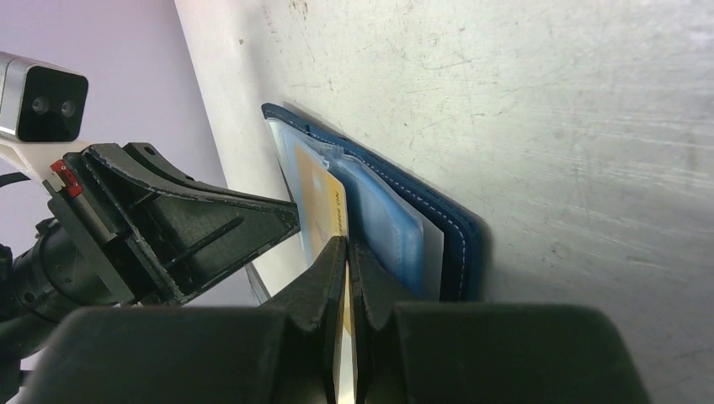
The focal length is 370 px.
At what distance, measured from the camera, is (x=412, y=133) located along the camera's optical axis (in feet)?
0.347

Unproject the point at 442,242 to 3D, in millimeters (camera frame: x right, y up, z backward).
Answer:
(24, -11, -98)

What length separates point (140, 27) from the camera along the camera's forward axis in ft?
1.902

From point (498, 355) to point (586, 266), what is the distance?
0.048m

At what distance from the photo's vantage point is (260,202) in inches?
8.29

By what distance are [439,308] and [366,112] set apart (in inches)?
3.96

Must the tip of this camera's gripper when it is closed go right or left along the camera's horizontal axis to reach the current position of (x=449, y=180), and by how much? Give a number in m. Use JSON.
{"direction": "right", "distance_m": 0.028}

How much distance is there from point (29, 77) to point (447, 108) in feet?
0.729

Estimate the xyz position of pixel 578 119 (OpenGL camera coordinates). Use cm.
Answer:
(3.8, 1.4, -6.2)

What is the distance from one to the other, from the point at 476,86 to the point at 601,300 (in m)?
0.049

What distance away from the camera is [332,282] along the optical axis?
97 millimetres

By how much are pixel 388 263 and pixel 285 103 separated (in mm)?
126

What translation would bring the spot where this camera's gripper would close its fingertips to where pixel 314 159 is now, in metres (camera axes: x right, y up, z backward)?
(-0.014, 0.036, -0.008)

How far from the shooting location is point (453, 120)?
0.089 m

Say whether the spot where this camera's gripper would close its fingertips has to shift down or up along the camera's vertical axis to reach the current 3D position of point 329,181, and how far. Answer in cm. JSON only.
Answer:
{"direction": "up", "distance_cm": 2.6}

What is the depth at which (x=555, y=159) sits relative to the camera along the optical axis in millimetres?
68

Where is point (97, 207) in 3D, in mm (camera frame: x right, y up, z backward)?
(-136, -3, -192)

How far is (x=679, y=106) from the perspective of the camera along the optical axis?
4.9 centimetres

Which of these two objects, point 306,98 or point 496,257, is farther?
point 306,98

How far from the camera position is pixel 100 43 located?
562mm

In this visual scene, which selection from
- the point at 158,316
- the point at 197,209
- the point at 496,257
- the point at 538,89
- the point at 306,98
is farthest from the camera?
the point at 197,209

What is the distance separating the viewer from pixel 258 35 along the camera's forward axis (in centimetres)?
21.6

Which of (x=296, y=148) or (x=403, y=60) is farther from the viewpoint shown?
(x=296, y=148)

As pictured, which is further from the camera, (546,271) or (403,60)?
(403,60)

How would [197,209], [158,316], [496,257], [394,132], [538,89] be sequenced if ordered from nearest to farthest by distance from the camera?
[158,316] → [538,89] → [496,257] → [394,132] → [197,209]

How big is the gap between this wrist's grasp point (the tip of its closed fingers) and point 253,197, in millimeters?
93

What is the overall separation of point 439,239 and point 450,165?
0.066 feet
